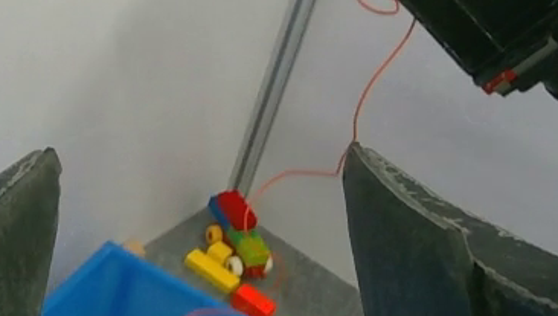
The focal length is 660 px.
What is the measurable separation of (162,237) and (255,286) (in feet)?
0.481

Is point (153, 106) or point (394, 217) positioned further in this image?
point (153, 106)

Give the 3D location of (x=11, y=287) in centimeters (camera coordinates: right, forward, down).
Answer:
(-4.6, 11.0, 2.2)

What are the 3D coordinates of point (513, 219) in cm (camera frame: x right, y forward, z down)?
(30.1, 90.5, 7.6)

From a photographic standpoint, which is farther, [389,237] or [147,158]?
[147,158]

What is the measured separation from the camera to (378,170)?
0.430 feet

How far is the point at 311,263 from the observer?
1006 millimetres

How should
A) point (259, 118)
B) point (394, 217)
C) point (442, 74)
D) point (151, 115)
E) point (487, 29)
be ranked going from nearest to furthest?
1. point (394, 217)
2. point (487, 29)
3. point (151, 115)
4. point (442, 74)
5. point (259, 118)

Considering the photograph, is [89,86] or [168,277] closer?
[89,86]

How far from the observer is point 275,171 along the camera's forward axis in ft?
3.470

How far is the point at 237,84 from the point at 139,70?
24.2 centimetres

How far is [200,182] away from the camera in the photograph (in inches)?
38.45

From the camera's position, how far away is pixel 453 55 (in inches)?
16.22

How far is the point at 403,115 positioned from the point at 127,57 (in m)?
0.423

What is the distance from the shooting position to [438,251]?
0.096m

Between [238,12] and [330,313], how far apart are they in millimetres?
421

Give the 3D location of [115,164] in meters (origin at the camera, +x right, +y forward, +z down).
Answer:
(-0.190, 0.747, 0.007)

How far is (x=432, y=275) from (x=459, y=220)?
0.043 ft

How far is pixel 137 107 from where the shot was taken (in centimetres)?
72.8

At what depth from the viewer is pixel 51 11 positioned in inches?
21.04

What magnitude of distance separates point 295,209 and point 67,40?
567mm

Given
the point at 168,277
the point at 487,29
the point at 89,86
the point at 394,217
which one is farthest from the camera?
the point at 168,277

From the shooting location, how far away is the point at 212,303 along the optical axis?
2.323 feet
